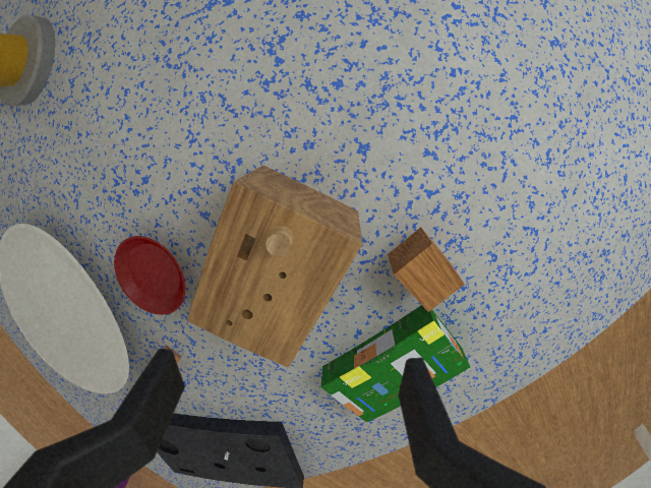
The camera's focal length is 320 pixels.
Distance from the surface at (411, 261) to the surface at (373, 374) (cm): 10
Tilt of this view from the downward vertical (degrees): 22
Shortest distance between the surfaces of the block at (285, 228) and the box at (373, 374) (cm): 5
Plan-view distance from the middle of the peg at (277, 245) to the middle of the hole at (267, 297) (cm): 4
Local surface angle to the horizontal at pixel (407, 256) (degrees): 89
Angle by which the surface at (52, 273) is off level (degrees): 0
